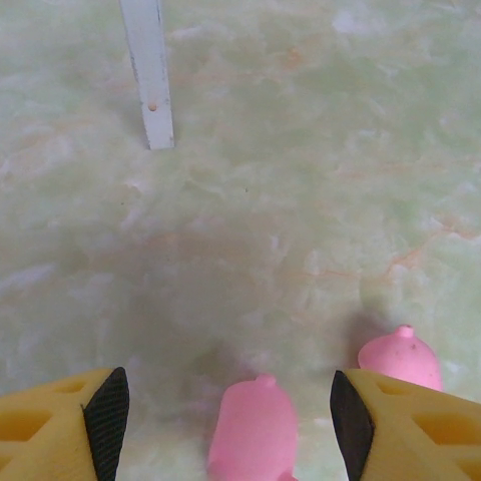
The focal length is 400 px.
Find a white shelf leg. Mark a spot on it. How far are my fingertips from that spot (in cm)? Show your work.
Where the fingertips would meet: pixel (231, 363), depth ≈ 9.5 cm
White shelf leg: pixel (142, 14), depth ≈ 11.6 cm
Forward = object depth - fingertip depth = 11.6 - 9.5 = 2.1 cm
Right of the fingertips ≈ -2.6 cm
Down from the fingertips ≈ -9.7 cm
Total distance = sqrt(forward^2 + right^2 + down^2) = sqrt(2.1^2 + (-2.6)^2 + (-9.7)^2) = 10.3 cm
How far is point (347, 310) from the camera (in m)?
0.17
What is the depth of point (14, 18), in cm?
20.4
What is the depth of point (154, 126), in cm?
16.7
